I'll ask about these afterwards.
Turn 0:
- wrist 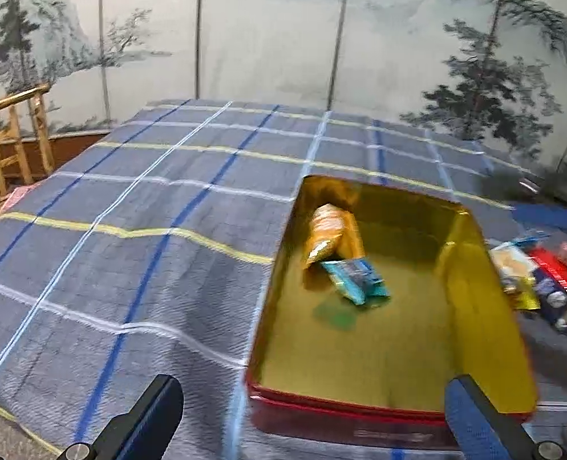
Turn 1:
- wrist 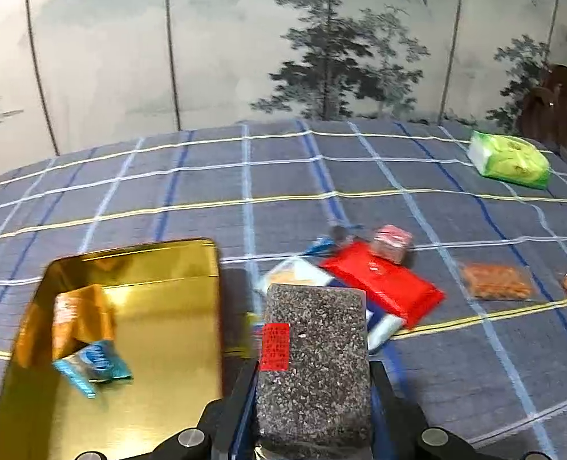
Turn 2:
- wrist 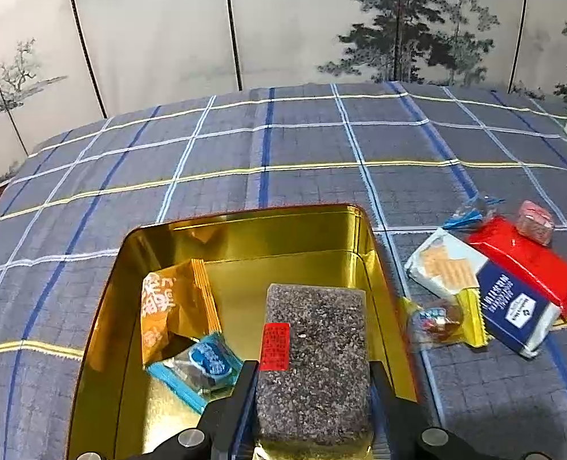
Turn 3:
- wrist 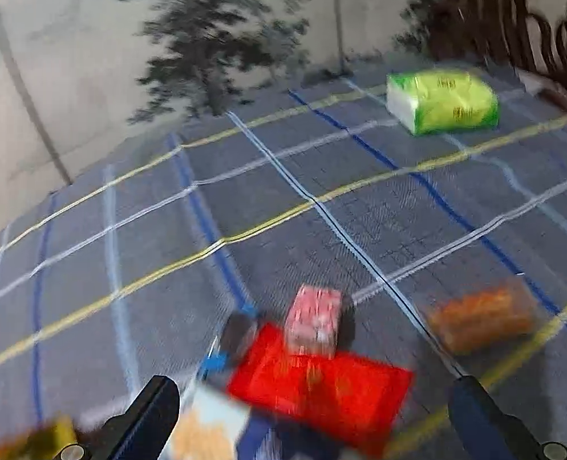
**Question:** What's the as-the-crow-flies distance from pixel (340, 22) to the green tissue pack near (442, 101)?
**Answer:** It's about 865 mm.

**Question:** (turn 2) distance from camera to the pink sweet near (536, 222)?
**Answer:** The camera is 240 mm from the pink sweet near (536, 222).

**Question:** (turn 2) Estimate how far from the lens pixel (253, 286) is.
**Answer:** Its depth is about 256 mm.

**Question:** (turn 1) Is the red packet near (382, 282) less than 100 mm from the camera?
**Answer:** no

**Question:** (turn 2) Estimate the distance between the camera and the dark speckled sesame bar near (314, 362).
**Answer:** It's about 99 mm away.

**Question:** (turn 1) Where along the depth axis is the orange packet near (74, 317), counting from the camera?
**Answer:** Somewhere near 253 mm.

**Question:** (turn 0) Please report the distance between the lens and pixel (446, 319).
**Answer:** Somewhere near 265 mm.

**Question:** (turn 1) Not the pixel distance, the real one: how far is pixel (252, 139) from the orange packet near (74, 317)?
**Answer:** That's roughly 445 mm.

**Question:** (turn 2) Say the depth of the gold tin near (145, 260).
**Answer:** That's 259 mm.

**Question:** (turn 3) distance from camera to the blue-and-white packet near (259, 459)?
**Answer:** It's roughly 166 mm from the lens.

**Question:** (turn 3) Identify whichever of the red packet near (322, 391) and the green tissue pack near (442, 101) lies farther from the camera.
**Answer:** The green tissue pack is farther.

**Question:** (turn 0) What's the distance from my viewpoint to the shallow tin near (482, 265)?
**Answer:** It's about 268 mm away.

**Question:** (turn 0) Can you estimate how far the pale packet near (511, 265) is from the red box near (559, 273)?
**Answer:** About 78 mm, straight-line.

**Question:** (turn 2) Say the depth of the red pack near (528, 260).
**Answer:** Close to 234 mm.

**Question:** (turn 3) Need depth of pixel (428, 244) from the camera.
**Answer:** It's about 281 mm away.

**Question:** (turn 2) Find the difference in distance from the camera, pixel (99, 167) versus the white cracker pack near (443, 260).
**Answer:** It's 209 mm deeper.

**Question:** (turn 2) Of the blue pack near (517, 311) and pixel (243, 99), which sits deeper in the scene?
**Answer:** Pixel (243, 99).

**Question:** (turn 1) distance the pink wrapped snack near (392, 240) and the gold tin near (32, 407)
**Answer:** About 357 mm apart.

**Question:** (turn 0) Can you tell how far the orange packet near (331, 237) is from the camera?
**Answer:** Roughly 295 mm from the viewpoint.

